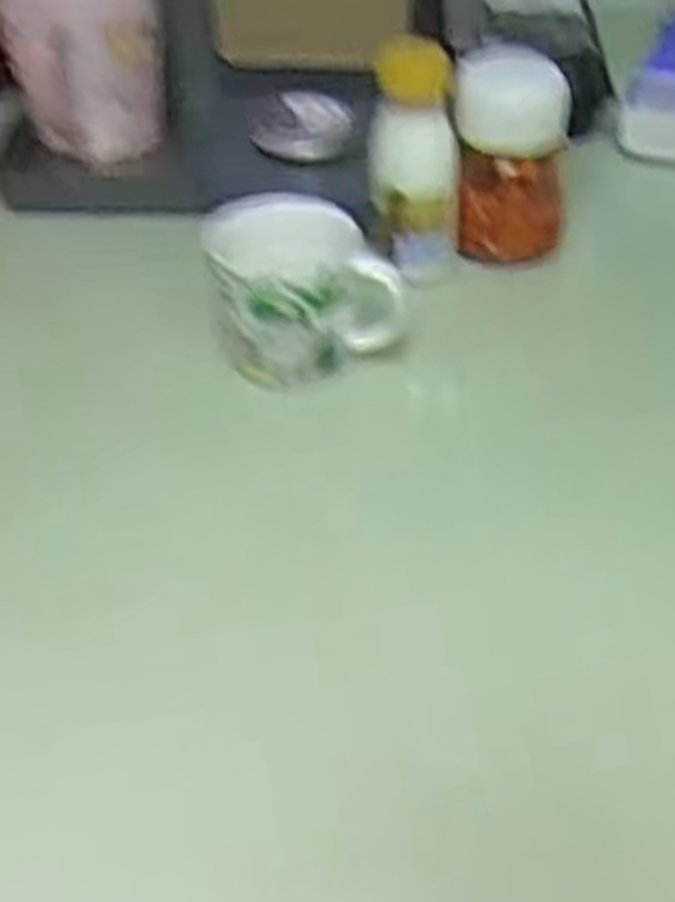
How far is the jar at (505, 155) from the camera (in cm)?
78.6
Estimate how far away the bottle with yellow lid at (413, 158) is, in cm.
76.4
